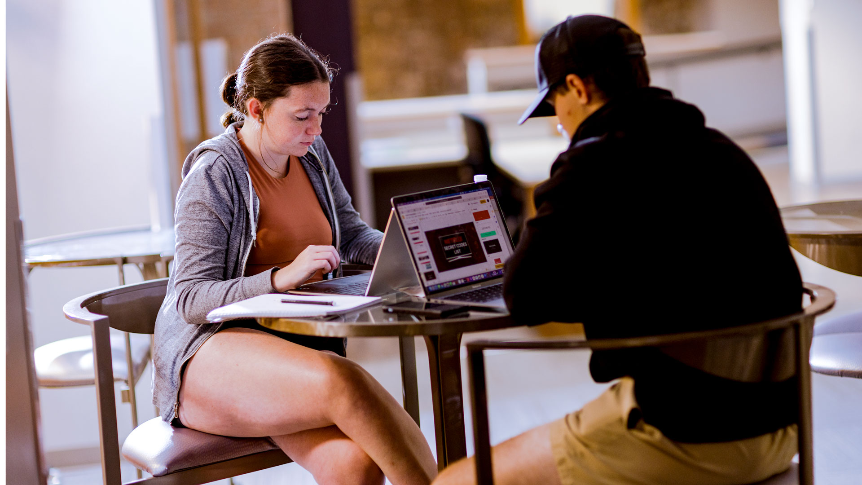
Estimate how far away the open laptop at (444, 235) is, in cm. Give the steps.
Edges: (458, 185), (500, 311)
True span ≈ 28.7 cm
Span in the image = √((500 − 458)² + (311 − 185)²) = 133 px
Focal length ≈ 2770 px
Depth = focal length × true span ÷ span in the image = 2770 × 28.7 ÷ 133 = 597.7 cm
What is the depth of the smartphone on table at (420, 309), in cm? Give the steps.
Edges: (386, 305), (466, 312)
True span ≈ 16.5 cm
Span in the image = √((466 − 386)² + (312 − 305)²) = 80 px
Depth = focal length × true span ÷ span in the image = 2770 × 16.5 ÷ 80 = 571.3 cm
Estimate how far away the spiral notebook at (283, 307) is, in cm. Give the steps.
Edges: (213, 309), (380, 301)
True span ≈ 35.1 cm
Span in the image = √((380 − 213)² + (309 − 301)²) = 167 px
Depth = focal length × true span ÷ span in the image = 2770 × 35.1 ÷ 167 = 582.2 cm
